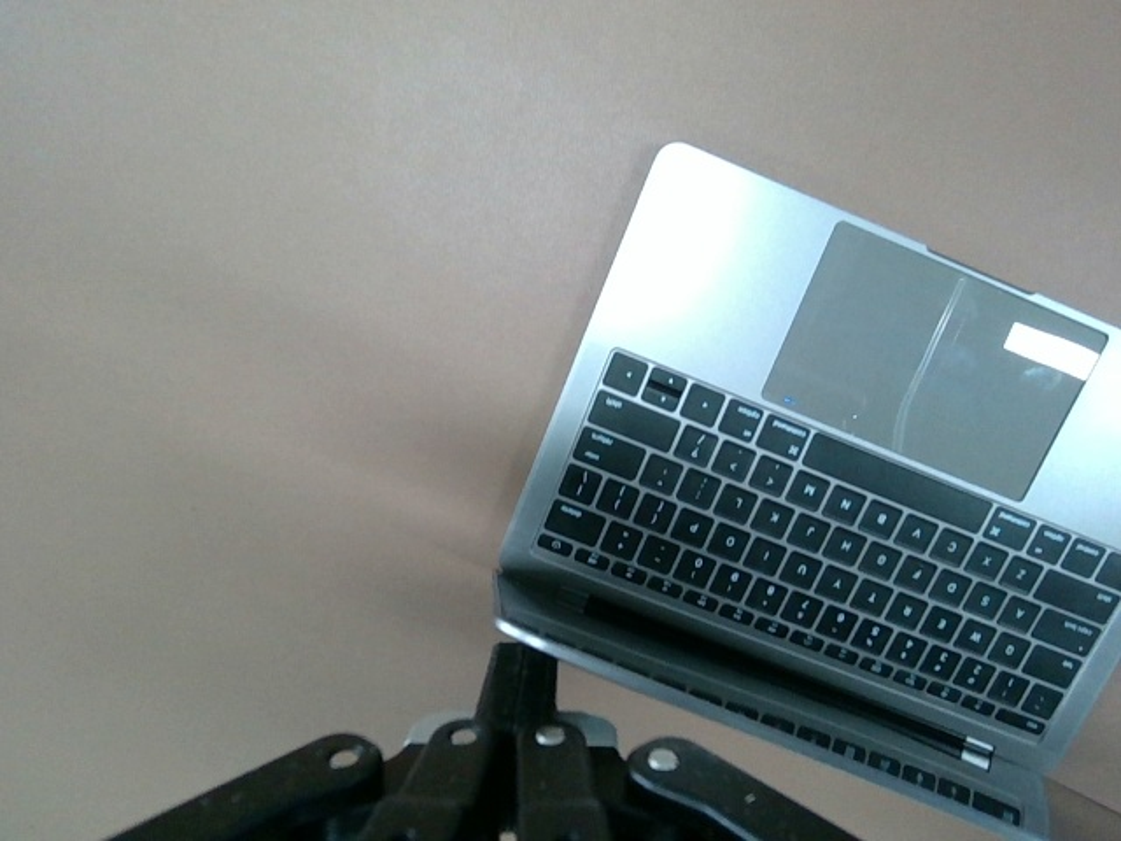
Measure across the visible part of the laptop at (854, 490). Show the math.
Physical span: about 22.7 cm
Edge pixels: (758, 734), (947, 258)
Span in the image = sqrt((947 - 758)^2 + (734 - 258)^2) = 512 px
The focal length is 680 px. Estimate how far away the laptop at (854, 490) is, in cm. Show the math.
Depth = focal length * physical span / span in the image = 680 * 22.7 / 512 = 30.1 cm
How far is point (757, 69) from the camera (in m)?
0.29
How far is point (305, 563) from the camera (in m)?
0.33
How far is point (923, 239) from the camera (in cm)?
30.0
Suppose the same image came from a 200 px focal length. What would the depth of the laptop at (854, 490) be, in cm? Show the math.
Depth = focal length * physical span / span in the image = 200 * 22.7 / 512 = 8.9 cm
